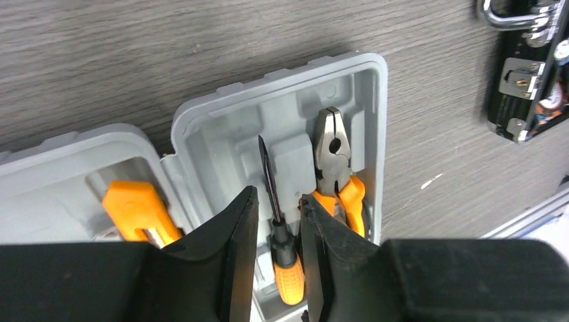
**In the photo, does the case near (58,174) lie right or left of the pliers near (338,184)?**
Left.

**The case near (58,174) is the destination. Which way should the screwdriver near (289,276) be pushed: left or right?**
Left.

**If the gripper were moved 6 cm forward, would its fingertips pass beyond the pliers near (338,184)? Reply YES or NO.**
YES.

**Okay, so there's the pliers near (338,184). Is the case near (58,174) closer to the camera than that, or farther?**
Closer.

**To end up at the screwdriver near (289,276), does the case near (58,174) have to move farther from the camera or closer to it?**
Farther.

**Does the screwdriver near (289,276) need to move down or up in the image so that it reaches the pliers near (338,184)?**
Up.

**As the frame is displayed, does the screwdriver near (289,276) sit down or up from the case near (58,174)?**
Down.

